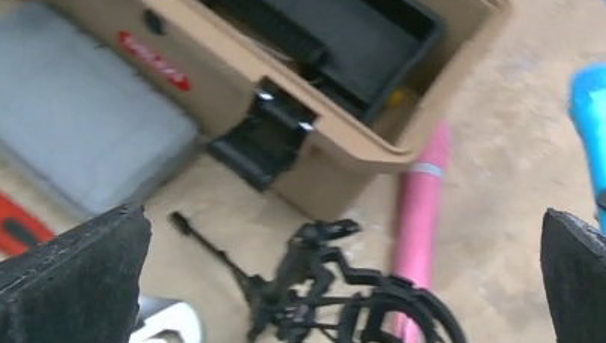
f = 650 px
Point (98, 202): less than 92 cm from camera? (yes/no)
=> yes
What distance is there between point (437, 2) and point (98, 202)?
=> about 34.7 cm
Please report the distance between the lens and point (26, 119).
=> about 53.6 cm
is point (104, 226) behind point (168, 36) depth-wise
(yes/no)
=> no
